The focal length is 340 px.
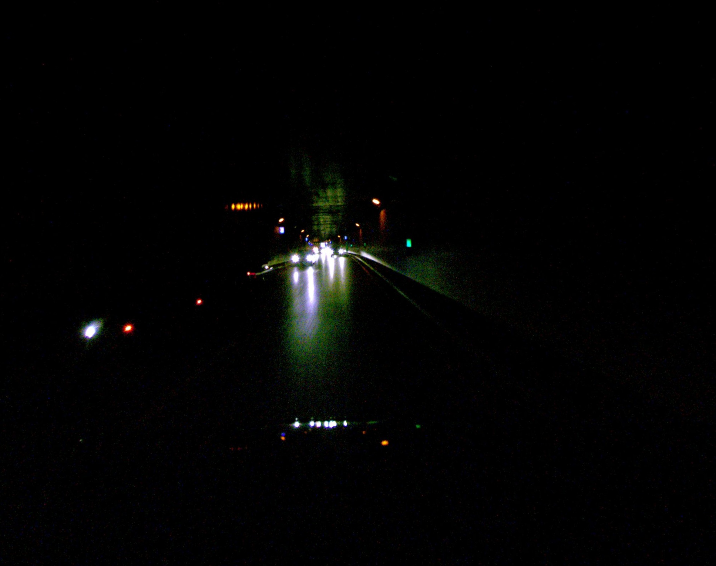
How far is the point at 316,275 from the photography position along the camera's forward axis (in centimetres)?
1945

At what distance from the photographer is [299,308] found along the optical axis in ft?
30.5

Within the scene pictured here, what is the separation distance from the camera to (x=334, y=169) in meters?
12.5

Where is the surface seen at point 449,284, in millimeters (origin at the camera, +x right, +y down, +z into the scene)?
(2248, 26, 8399)

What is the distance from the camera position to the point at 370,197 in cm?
2070

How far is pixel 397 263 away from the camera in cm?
1691

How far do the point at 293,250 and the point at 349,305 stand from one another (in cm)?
3395

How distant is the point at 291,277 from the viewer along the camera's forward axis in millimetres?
18958

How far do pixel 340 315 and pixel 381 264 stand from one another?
1576cm

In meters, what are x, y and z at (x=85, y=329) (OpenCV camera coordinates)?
(-2.87, 0.49, 3.50)

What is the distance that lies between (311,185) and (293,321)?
9.82m

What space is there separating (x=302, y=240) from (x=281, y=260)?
2322cm

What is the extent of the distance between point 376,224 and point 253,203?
19.2m

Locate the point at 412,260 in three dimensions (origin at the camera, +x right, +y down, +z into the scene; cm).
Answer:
(209, -85, 1294)

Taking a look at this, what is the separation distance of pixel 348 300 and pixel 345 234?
2649 inches

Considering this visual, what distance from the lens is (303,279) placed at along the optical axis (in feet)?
57.7

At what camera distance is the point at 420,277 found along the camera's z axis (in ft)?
38.1

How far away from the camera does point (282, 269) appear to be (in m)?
25.7
